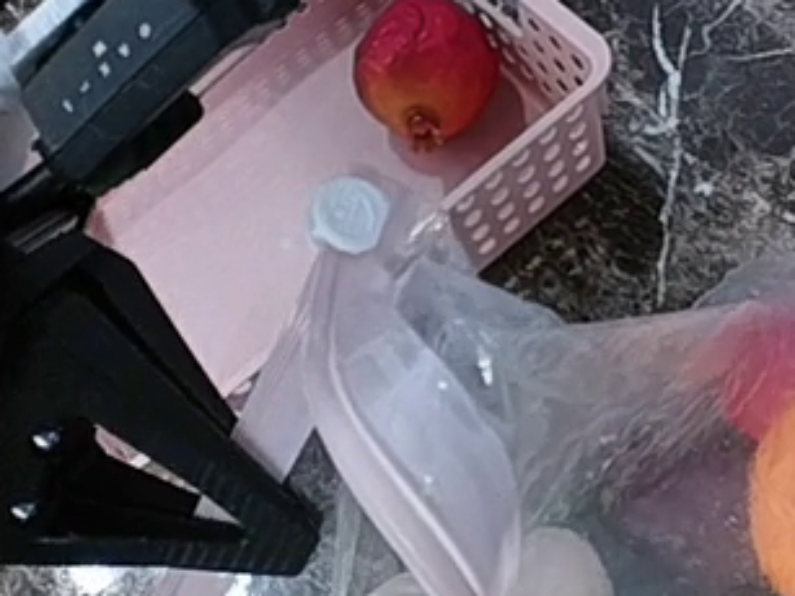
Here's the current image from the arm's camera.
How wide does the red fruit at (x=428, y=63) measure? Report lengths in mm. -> 68 mm
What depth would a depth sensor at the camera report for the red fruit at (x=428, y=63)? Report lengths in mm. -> Depth: 410 mm.
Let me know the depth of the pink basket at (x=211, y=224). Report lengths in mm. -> Around 465 mm.
